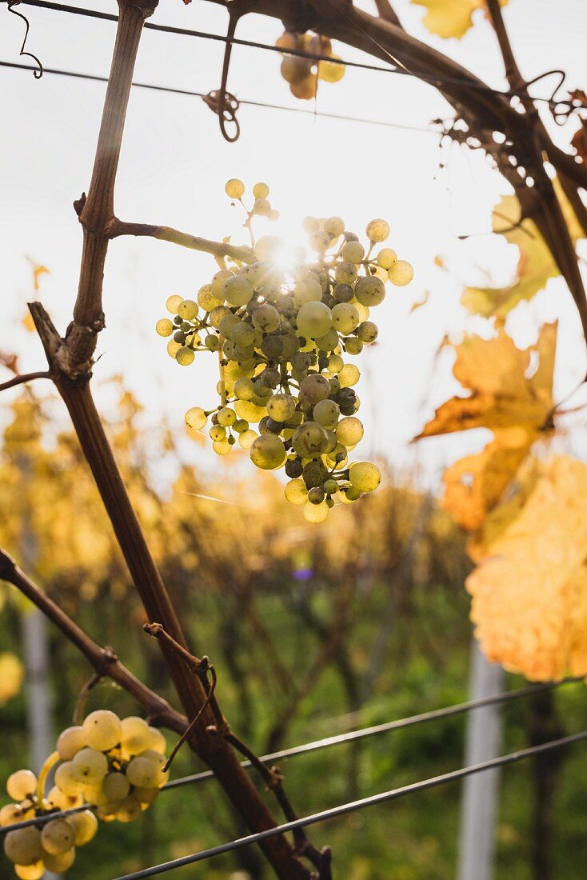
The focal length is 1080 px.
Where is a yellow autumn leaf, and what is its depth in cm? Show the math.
Location: (496, 413)
Edge pixels: (461, 526), (545, 325)
Apparent span = sqrt((545 - 461)^2 + (526 - 325)^2) = 218 px
True span ≈ 10.1 cm
Distance from the camera = focal length * true span / apparent span = 1080 * 10.1 / 218 = 50.0 cm
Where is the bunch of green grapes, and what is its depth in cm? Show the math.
Location: (291, 354)
Edge pixels: (268, 187), (291, 502)
Apparent span = sqrt((291 - 268)^2 + (502 - 187)^2) = 316 px
True span ≈ 10.1 cm
Distance from the camera = focal length * true span / apparent span = 1080 * 10.1 / 316 = 34.5 cm
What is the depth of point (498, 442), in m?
0.52
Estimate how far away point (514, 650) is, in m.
0.52
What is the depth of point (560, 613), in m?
0.51
